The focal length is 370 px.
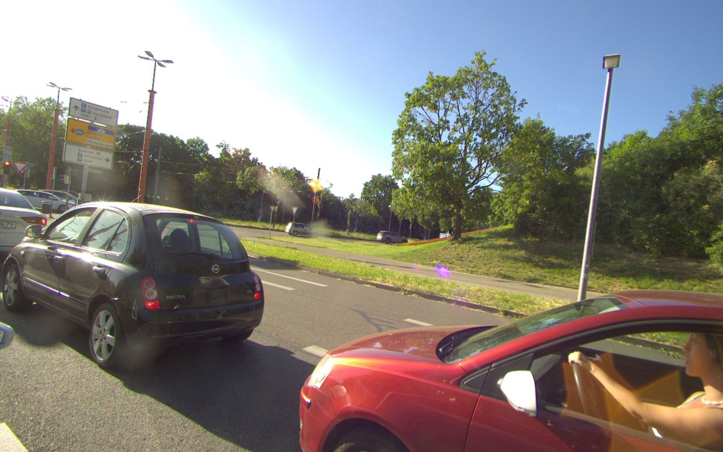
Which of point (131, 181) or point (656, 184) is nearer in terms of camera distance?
point (656, 184)

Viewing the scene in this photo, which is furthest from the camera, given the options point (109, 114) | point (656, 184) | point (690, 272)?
point (109, 114)

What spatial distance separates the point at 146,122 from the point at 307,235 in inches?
749

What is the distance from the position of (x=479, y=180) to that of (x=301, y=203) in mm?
55731

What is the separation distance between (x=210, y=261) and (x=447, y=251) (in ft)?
65.5

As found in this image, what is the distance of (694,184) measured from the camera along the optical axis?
16.5 meters

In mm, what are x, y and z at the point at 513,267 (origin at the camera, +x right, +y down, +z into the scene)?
(7248, 1455, 17941)

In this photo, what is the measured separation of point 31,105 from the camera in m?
68.6

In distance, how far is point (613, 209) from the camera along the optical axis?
18.7 metres

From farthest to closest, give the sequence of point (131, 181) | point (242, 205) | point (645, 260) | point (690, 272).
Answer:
point (242, 205), point (131, 181), point (645, 260), point (690, 272)

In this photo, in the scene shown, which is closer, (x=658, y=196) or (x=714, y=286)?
(x=714, y=286)

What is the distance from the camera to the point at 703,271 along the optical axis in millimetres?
14979

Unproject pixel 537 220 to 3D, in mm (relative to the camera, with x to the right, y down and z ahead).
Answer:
(9800, -848, 20946)

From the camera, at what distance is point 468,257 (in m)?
20.7

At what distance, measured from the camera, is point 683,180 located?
17.4 metres

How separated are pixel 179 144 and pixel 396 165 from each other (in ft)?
209

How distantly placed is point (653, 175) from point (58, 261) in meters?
23.3

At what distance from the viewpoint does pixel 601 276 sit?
51.5 feet

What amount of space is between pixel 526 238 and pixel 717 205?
8.07 metres

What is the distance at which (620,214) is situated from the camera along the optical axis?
18.3 metres

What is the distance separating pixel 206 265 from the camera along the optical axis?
379 centimetres

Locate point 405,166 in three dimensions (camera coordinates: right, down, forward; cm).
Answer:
(247, -391, 2161)

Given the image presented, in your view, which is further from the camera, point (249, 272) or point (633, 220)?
point (633, 220)
